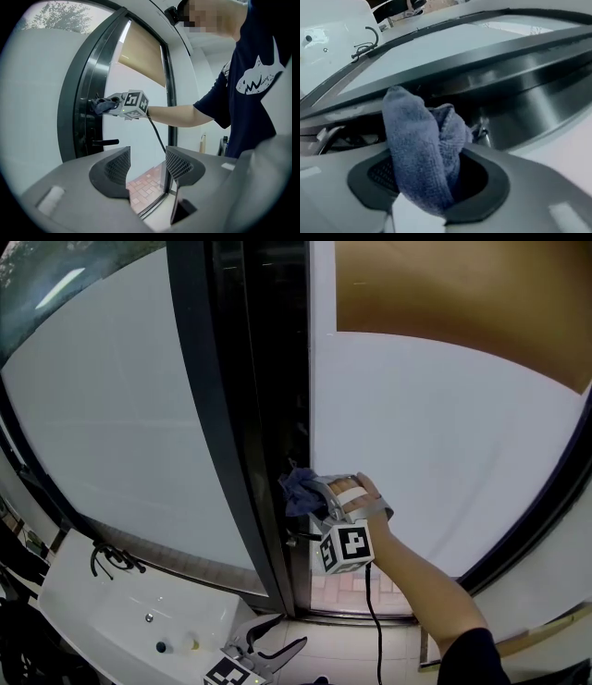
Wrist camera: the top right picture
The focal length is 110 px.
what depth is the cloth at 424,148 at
Roughly 7.2 centimeters from the viewpoint.

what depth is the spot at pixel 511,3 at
Roughly 109.2 centimeters from the viewpoint.

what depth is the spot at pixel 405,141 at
Roughly 7.1 centimeters from the viewpoint.

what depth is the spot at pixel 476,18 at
Roughly 122.6 centimeters from the viewpoint.

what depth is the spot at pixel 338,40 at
Roughly 77.0 centimeters from the viewpoint.

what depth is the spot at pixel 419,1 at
Roughly 120.0 centimeters from the viewpoint.

